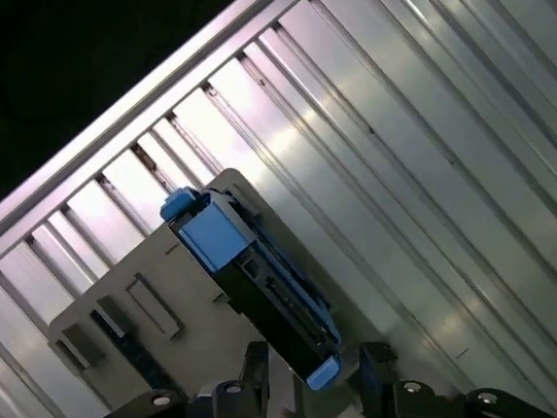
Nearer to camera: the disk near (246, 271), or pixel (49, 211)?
disk near (246, 271)

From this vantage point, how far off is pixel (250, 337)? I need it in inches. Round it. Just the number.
13

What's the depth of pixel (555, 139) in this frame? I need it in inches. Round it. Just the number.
14

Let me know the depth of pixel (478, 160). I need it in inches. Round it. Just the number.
14

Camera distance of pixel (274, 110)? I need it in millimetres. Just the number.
352

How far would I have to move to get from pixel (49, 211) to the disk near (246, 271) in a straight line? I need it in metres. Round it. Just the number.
0.24

